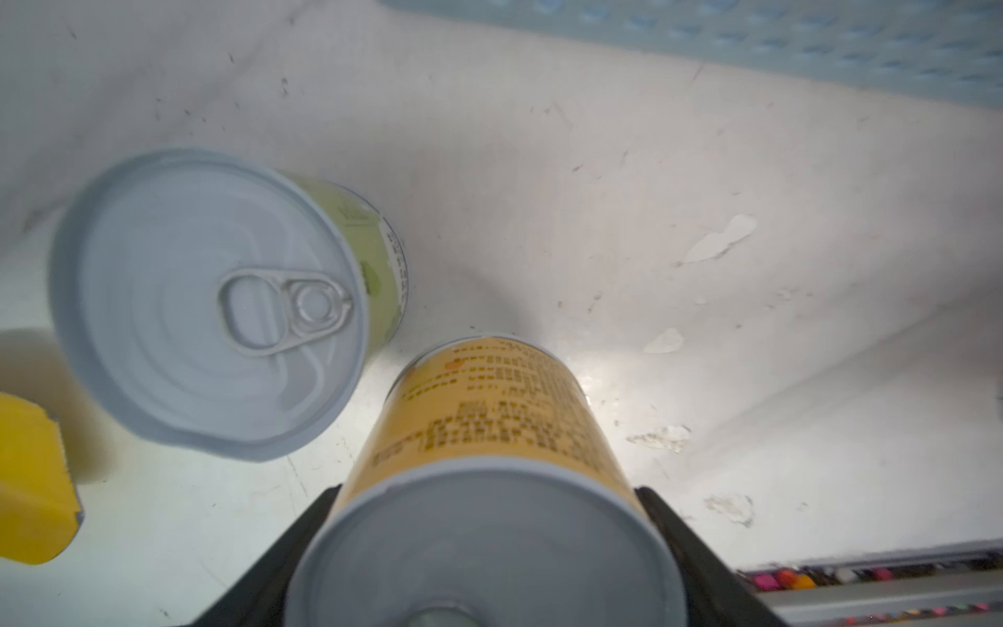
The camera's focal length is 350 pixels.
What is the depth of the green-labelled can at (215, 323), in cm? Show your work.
Real size: about 7.1 cm
Endpoints: (183, 447), (257, 167)
Size in pixels = sqrt((257 - 183)^2 + (447 - 167)^2) = 290 px
Depth = focal length * real size / size in pixels = 350 * 7.1 / 290 = 8.6 cm
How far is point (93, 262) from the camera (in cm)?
8.2
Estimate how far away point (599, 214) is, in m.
0.146
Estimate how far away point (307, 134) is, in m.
0.134
